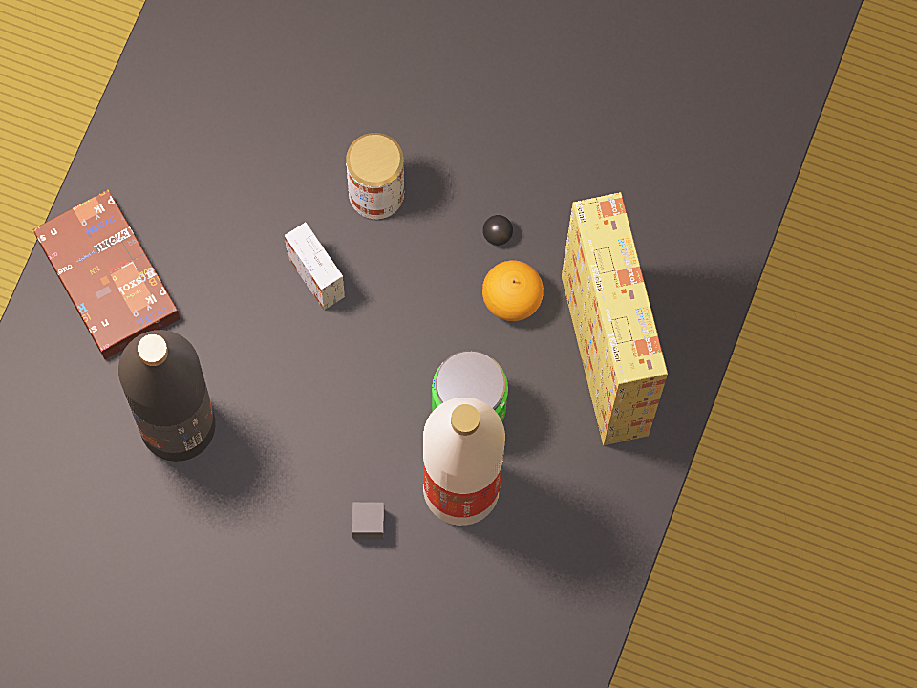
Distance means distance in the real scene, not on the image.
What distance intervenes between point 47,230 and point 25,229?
3.147ft

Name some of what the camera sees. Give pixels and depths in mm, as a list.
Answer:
- ball (498,229): 3218 mm

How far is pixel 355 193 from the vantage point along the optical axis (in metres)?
3.192

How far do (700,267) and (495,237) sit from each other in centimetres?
24.7

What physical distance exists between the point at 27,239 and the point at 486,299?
46.65 inches

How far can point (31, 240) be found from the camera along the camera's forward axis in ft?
13.603

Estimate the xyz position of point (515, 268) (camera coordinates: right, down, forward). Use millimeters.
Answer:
(66, -87, 3176)

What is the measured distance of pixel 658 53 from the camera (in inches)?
130.77

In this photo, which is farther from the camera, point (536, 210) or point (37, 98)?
point (37, 98)

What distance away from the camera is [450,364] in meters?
3.098

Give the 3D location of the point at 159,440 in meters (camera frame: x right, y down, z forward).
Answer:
(-0.335, 0.108, 3.081)

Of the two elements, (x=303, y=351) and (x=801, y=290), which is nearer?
(x=303, y=351)

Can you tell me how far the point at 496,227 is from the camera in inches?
126.69

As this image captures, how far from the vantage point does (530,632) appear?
311.7cm

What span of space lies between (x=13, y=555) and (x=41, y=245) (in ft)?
1.197

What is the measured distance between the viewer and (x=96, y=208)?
321.7 centimetres

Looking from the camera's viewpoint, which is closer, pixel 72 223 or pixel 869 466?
pixel 72 223

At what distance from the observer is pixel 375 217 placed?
3.245 meters
